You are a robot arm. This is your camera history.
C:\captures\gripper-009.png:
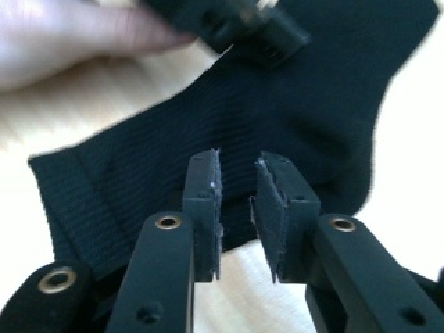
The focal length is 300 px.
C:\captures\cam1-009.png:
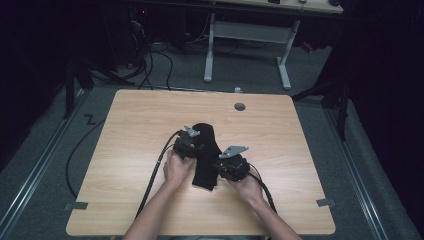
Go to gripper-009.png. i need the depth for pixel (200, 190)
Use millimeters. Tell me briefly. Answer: Estimated at 80 mm.
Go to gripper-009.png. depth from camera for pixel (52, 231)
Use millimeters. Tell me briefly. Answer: Roughly 116 mm from the viewpoint.
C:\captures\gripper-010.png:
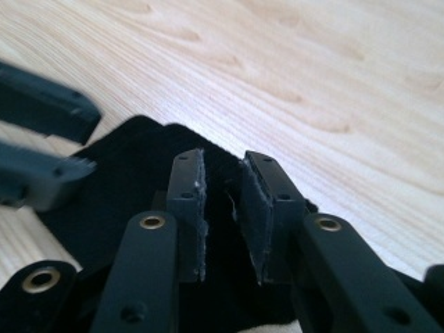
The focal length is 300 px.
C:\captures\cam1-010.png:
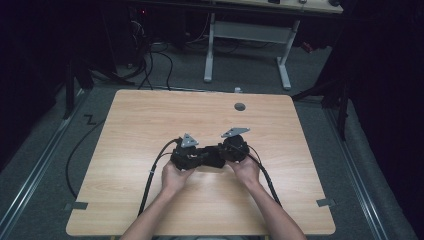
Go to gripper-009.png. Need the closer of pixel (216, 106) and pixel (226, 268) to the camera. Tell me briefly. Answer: Should be pixel (226, 268).
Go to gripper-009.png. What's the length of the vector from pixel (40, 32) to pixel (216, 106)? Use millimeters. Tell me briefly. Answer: Just about 85 mm.
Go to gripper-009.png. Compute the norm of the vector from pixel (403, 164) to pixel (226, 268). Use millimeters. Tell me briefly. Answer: Somewhere around 104 mm.
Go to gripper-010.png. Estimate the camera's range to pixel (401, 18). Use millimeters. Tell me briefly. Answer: It's roughly 231 mm from the lens.
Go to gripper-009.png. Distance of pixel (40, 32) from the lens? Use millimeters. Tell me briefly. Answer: I'd say 128 mm.
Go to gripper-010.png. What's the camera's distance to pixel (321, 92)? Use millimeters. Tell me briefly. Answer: It's about 194 mm away.
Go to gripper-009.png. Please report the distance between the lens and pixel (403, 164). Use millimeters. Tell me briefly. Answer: 156 mm or so.
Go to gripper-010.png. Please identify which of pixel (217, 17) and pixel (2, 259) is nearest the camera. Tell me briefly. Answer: That's pixel (2, 259).
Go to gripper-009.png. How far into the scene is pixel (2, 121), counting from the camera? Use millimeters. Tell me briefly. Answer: Close to 158 mm.
